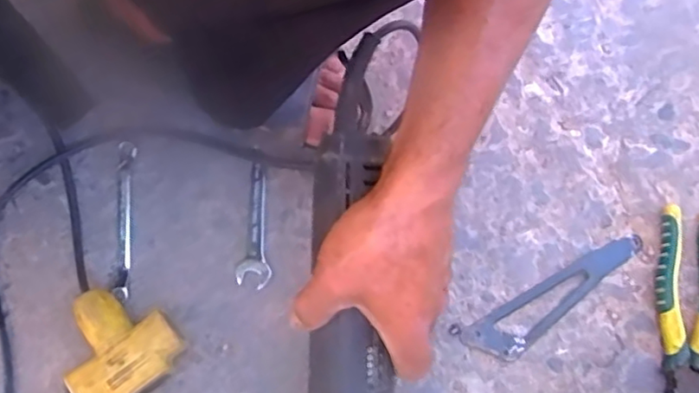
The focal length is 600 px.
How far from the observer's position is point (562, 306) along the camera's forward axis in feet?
1.641

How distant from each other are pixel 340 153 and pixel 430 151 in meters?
0.075

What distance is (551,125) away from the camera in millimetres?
551

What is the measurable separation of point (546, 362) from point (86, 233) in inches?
15.63

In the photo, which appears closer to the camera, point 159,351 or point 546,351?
point 159,351

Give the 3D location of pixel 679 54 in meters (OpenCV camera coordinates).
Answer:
(0.314, -0.135, 0.570)

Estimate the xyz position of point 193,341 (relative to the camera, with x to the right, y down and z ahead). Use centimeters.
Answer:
(-12.6, 11.7, 48.3)

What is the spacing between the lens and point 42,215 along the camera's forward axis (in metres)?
0.508

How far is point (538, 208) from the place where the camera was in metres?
0.526

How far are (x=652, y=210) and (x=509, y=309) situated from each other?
15.7 cm

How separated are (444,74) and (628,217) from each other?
29.0cm

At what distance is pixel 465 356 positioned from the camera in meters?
0.489

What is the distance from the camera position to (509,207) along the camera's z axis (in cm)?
52.5

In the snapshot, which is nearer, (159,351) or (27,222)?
(159,351)

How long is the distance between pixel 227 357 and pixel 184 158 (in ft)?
0.569

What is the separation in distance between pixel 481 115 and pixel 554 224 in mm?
228

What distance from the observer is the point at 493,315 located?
49.9cm

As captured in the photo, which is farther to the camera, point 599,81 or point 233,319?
point 599,81

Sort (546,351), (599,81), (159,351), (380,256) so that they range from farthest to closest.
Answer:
(599,81)
(546,351)
(159,351)
(380,256)

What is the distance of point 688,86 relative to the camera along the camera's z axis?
562mm

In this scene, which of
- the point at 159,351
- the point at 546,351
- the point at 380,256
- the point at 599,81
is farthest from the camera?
the point at 599,81

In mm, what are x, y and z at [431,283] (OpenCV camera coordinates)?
(49, 52, 357)

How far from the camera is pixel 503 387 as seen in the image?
482mm
